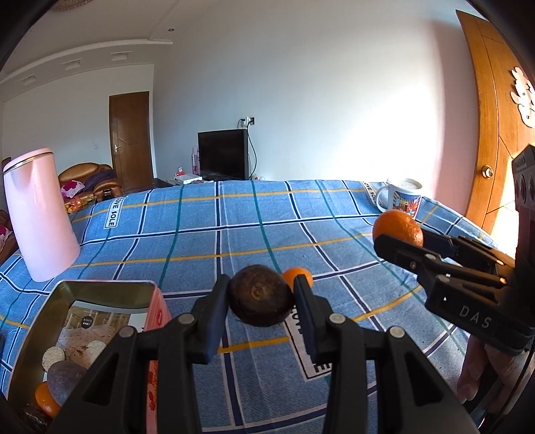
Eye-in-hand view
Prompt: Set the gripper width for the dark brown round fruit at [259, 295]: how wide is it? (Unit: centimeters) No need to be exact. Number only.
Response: 3

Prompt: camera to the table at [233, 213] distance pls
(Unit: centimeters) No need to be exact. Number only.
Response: 39

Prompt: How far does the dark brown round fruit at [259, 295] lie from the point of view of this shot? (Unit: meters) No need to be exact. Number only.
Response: 0.10

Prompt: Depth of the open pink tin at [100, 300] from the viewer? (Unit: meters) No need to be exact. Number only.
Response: 0.17

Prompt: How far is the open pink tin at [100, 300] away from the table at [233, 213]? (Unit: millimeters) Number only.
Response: 280

